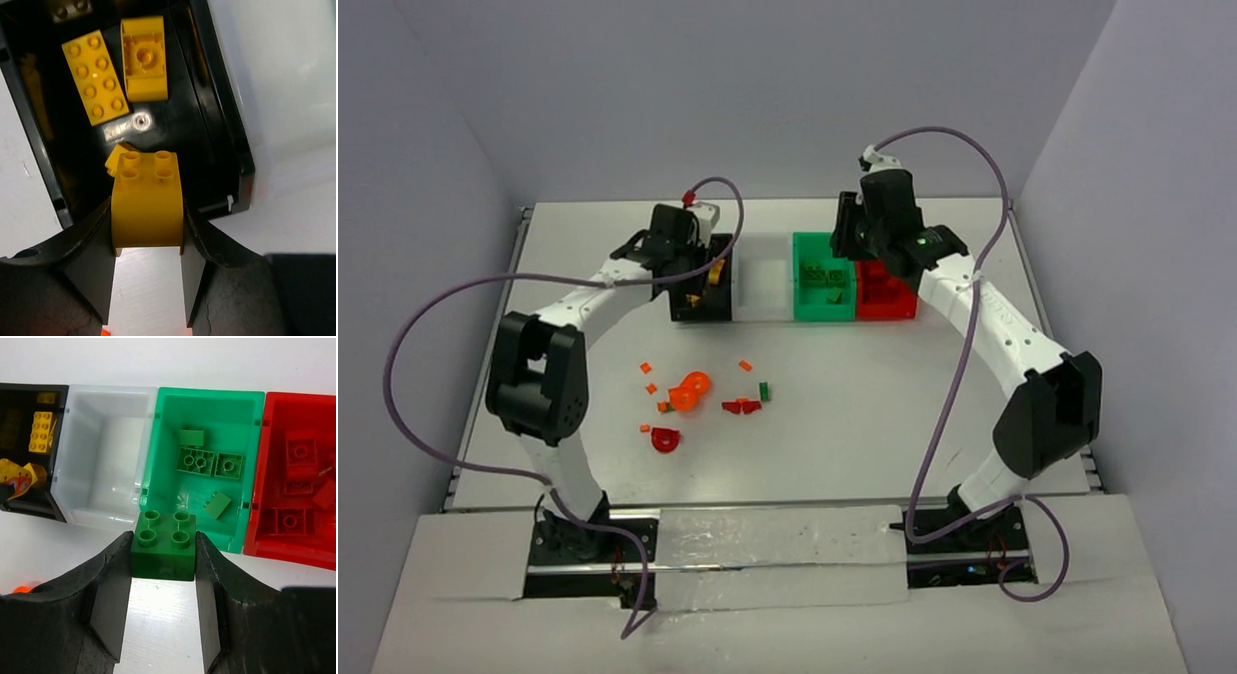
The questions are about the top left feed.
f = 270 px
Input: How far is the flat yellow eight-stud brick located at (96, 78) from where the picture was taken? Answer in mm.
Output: 204 mm
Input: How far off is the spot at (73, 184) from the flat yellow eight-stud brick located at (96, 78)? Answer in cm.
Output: 8 cm
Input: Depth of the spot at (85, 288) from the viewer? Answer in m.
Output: 0.08 m
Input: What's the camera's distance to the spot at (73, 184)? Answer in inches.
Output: 7 in
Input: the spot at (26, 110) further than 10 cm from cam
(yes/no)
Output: yes
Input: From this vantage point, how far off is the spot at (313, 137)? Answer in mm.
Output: 231 mm
